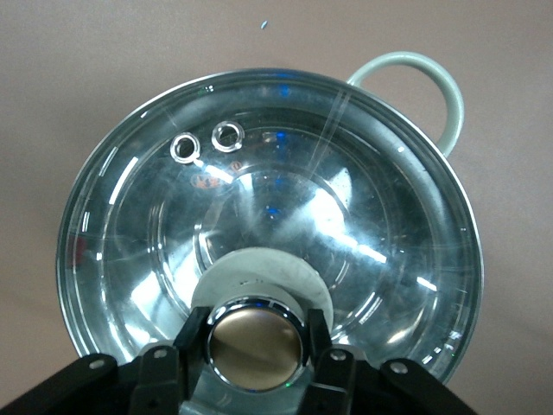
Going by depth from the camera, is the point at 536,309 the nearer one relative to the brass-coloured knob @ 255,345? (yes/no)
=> No
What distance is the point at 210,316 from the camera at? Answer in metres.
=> Around 0.14 m.
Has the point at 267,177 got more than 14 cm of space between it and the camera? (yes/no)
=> Yes
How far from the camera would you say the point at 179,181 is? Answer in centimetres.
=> Around 20 cm.
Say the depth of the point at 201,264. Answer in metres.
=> Close to 0.22 m.
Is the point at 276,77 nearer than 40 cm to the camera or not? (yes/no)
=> Yes
